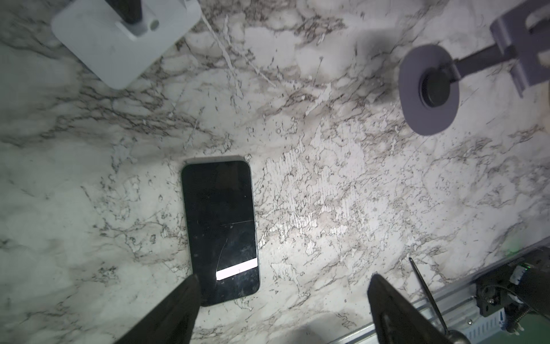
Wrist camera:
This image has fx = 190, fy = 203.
horizontal and vertical end effector correction for the white stand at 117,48:
15 centimeters left, 11 centimeters up
remaining stroke from the jaw tips to the phone at 216,184:
12 centimeters
end effector to the white stand axial:
15 centimeters
